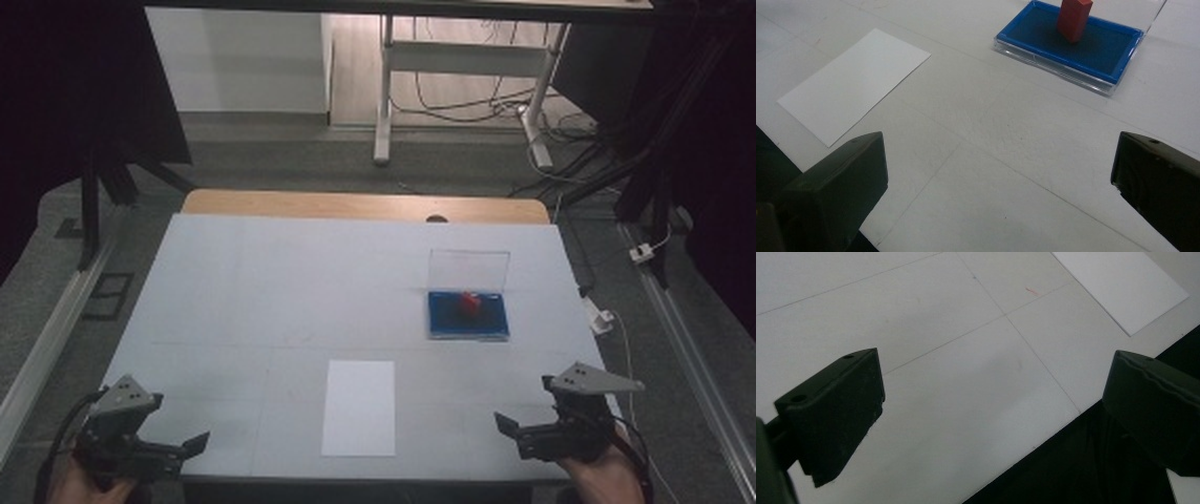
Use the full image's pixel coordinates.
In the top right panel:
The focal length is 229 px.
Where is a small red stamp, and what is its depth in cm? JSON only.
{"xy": [1074, 18], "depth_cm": 22.2}
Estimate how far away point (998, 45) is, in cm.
26.2
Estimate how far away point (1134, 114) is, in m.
0.21
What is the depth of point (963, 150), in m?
0.20
